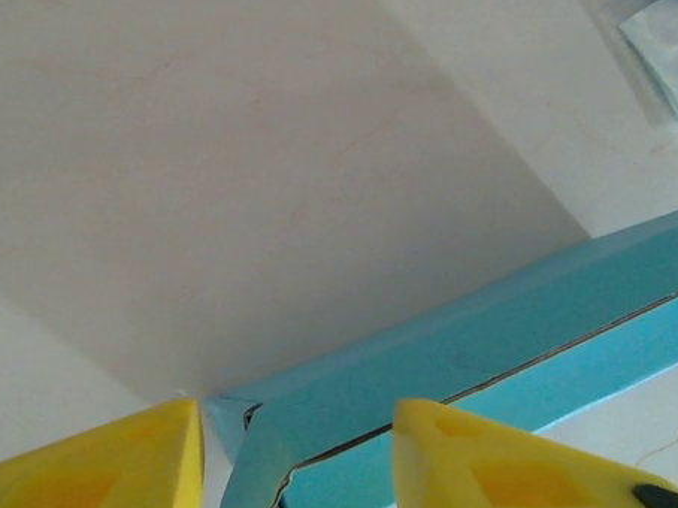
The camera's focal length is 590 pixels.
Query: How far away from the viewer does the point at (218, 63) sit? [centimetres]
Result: The point at (218, 63) sits about 25.6 centimetres away.
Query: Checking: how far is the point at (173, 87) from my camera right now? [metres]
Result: Its depth is about 0.249 metres.
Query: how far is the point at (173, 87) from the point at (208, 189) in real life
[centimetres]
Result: It's about 4.8 centimetres.
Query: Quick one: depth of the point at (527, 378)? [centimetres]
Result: It's 15.3 centimetres away.
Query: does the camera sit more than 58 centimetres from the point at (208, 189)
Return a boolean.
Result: false
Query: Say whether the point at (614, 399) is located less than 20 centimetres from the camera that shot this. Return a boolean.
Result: false
